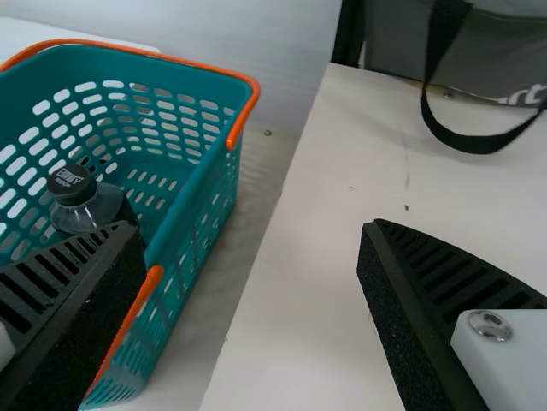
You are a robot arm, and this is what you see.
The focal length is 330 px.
Operator: The surface at 167,31 or the surface at 235,121, farther from camera?
Robot: The surface at 167,31.
Operator: If I'm looking through this camera, how far away is the black-capped bottle at 90,209?
Robot: 33.0 centimeters.
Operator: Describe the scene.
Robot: A teal plastic basket with orange trim stands on the left, next to a pale, scuffed surface, with a dark-capped bottle inside it. A grey item with a black strap is at the upper right. Two dark, ribbed gripper fingers reach in from the lower left and right.
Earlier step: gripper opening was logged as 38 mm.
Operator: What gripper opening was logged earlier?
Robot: The gripper opening was logged as 38 mm.
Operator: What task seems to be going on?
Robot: Possibly moving a bottle into or out of a basket.
Operator: The surface at 201,84 is how far from the black-capped bottle at 90,209?
Robot: 19.5 centimeters.
